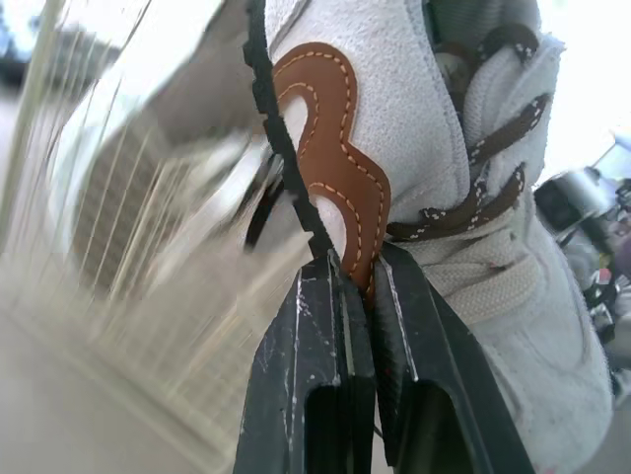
**What's farther from the viewpoint: pixel (357, 367) or pixel (462, 137)? Use a full sentence.**
Of pixel (357, 367) and pixel (462, 137), the one farther from the camera is pixel (462, 137).

**How far is pixel (284, 68) from me, looking through this camera? Use a full sentence.**
The distance from the camera to pixel (284, 68) is 0.086 metres.

**distance from camera to pixel (296, 104)? Use a full sentence.**
The distance from the camera to pixel (296, 104) comes out to 0.085 metres.

**Tell me if pixel (337, 34) is nearer to the camera than 0.06 metres. (Y/N)**
N

**From where this photo was taken, how far away is pixel (447, 188)? Use a full sentence.**
The estimated depth of pixel (447, 188) from the camera is 0.086 metres.

**In this picture, how far from the camera is pixel (425, 118)? Use a full sentence.**
Judging by eye, pixel (425, 118) is 0.079 metres from the camera.

